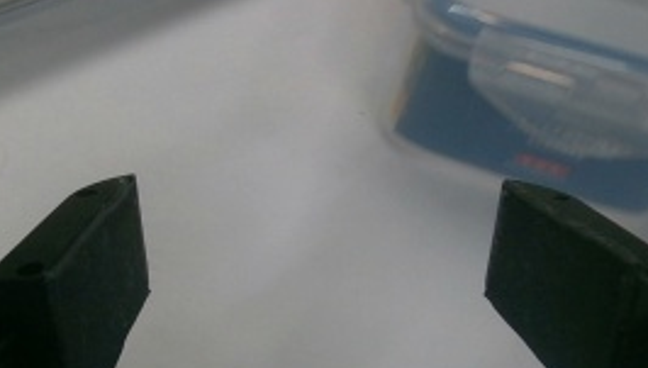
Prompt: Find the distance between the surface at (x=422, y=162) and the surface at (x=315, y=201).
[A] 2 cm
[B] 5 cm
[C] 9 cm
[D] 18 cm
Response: B

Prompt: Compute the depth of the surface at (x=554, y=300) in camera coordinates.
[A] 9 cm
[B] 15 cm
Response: A

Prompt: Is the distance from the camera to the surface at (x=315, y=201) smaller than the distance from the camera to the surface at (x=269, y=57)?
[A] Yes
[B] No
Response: A

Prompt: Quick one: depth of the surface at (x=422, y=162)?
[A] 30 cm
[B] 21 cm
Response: B

